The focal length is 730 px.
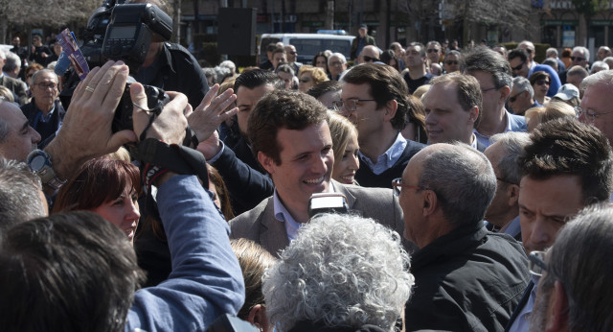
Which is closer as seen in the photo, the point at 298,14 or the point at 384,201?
the point at 384,201

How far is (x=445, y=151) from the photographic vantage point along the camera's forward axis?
327 centimetres

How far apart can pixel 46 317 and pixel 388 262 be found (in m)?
1.03

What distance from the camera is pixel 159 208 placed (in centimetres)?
207

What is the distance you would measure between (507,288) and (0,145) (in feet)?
8.21

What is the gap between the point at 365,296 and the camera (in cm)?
204

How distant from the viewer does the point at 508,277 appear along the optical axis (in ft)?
9.59

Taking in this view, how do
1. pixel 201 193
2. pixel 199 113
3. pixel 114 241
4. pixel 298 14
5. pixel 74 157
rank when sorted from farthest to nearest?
pixel 298 14 → pixel 199 113 → pixel 74 157 → pixel 201 193 → pixel 114 241

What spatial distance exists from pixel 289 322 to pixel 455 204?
129 centimetres

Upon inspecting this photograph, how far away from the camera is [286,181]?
3646 millimetres

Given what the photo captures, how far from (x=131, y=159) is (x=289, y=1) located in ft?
162

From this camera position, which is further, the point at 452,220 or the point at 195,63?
the point at 195,63

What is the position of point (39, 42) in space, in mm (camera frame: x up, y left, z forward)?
(4199, 9101, 25031)

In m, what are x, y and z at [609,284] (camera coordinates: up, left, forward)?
(-0.25, -0.64, 1.54)

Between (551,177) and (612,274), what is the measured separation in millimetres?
1549

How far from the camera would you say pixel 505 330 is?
2621mm

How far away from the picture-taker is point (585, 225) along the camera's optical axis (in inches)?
66.1

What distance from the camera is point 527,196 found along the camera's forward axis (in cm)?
311

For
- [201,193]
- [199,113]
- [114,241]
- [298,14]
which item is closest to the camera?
[114,241]

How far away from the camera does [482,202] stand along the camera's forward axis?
317cm

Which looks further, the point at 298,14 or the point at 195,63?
the point at 298,14

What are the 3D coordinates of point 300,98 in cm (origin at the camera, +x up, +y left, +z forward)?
(33, 3, 360)

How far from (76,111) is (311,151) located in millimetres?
1427
